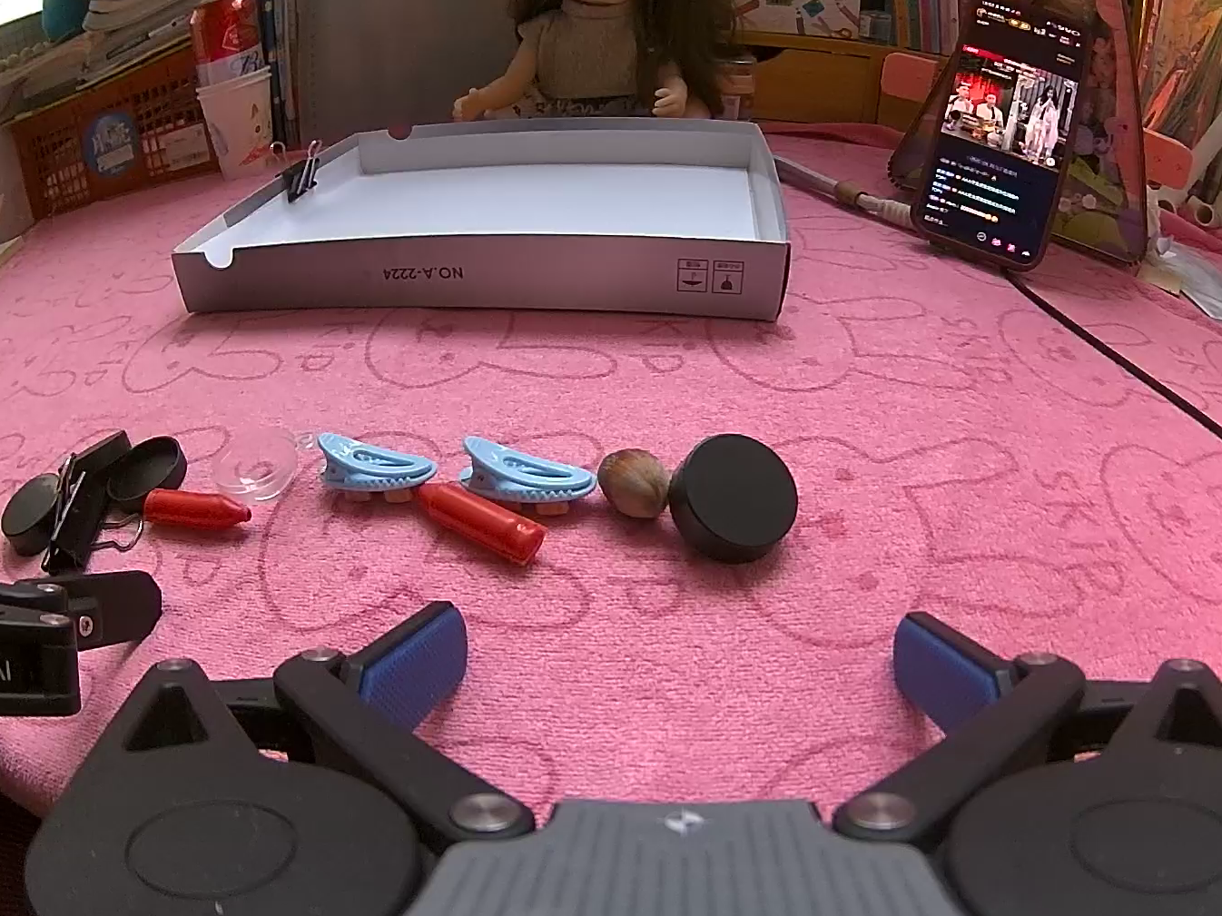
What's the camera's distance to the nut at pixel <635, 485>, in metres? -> 0.182m
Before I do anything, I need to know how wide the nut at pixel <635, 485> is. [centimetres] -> 2.0cm
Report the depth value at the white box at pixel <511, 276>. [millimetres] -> 268mm
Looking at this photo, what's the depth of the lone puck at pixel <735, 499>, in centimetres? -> 17.5cm
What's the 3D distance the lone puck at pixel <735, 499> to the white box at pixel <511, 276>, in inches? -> 6.0in
